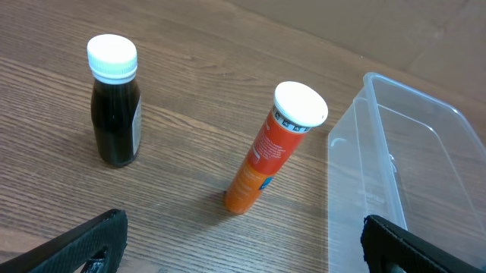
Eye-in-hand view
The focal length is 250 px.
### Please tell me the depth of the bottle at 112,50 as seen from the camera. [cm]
15.8cm

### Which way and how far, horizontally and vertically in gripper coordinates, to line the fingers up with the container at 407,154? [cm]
23.9cm right, 10.7cm down

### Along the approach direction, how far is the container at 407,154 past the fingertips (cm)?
24.0cm

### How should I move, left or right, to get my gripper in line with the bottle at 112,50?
left

